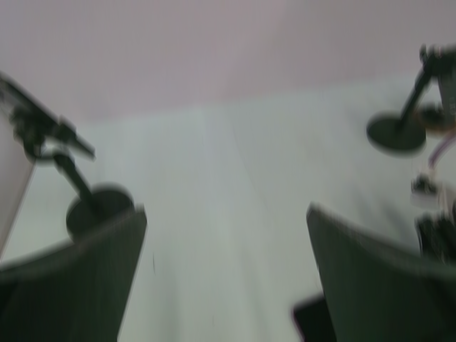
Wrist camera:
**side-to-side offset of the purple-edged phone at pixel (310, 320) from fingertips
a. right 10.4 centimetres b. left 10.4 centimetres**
a. right 10.4 centimetres

